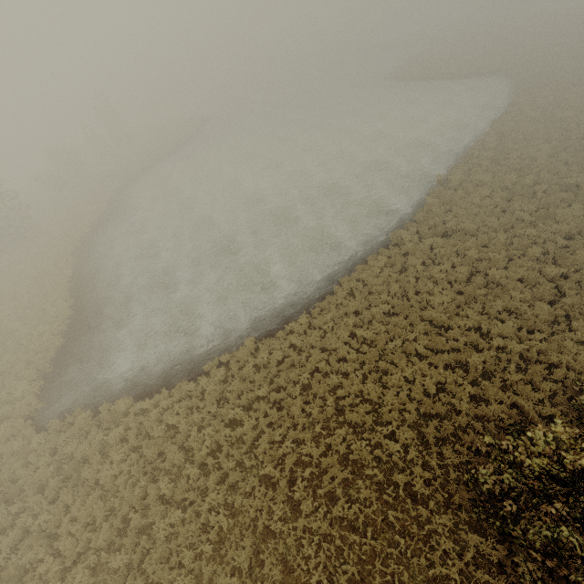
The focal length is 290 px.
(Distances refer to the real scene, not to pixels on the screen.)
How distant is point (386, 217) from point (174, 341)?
50.9ft

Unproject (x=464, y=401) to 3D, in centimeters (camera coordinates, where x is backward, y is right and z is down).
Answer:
(-1048, 618, 395)

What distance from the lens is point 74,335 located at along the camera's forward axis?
17.9 meters

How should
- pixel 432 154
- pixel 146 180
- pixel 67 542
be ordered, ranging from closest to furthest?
pixel 67 542 < pixel 432 154 < pixel 146 180

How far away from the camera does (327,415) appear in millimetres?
11188

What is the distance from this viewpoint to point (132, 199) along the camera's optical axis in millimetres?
32750

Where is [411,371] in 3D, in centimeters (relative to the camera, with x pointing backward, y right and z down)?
(-1112, 453, 304)

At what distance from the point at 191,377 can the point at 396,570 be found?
1027 centimetres

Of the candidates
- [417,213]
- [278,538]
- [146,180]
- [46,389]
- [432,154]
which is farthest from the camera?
[146,180]

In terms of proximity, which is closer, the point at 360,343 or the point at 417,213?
the point at 360,343

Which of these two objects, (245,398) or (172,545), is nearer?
(172,545)

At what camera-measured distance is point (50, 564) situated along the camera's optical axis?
31.0ft

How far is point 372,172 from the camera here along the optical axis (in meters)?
25.5

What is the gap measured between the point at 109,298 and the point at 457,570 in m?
22.0

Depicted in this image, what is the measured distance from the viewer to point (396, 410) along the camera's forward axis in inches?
416

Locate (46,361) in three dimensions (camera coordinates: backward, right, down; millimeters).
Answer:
(-16484, -13883, 3941)

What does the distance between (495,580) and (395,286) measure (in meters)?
10.3

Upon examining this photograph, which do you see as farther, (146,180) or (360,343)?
(146,180)
